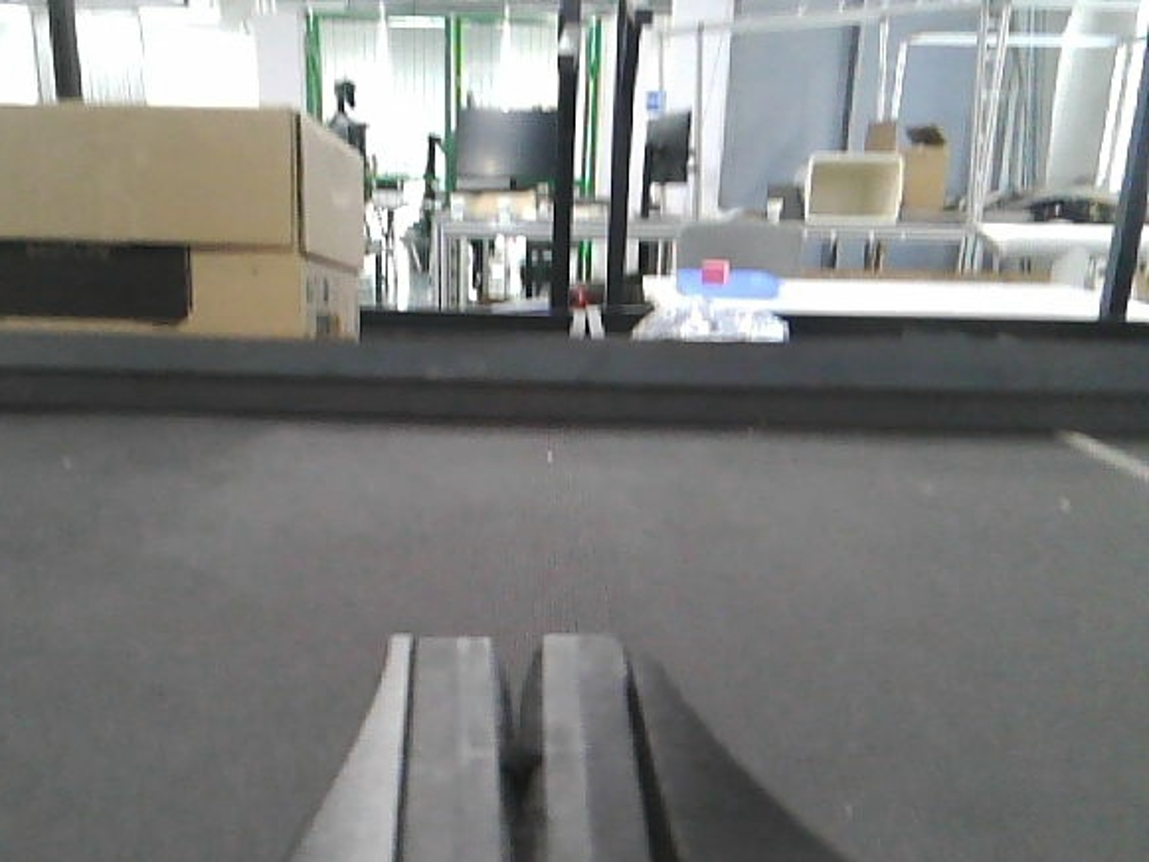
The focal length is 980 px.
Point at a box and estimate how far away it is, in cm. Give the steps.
Position in the image: (66, 216)
Opposite edges: (119, 329), (126, 108)
Size in pixels = √((126 − 119)² + (329 − 108)²) = 221 px
Real size ≈ 20.7 cm
Depth = focal length × real size ÷ size in pixels = 980 × 20.7 ÷ 221 = 91.8 cm
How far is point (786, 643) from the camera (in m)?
0.513
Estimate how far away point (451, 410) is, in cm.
93.3
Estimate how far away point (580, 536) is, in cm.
65.3
